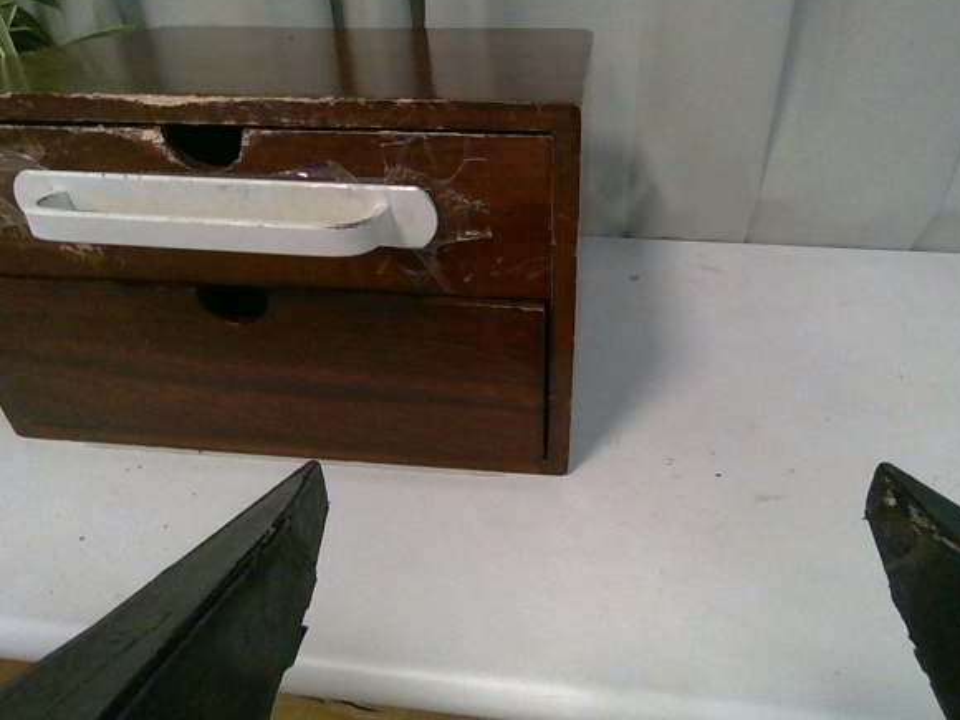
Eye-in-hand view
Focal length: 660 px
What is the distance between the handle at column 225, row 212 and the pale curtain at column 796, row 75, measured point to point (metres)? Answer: About 0.466 metres, straight-line.
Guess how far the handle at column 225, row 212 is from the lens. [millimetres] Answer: Maybe 299 millimetres.
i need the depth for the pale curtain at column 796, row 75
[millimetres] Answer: Approximately 546 millimetres.
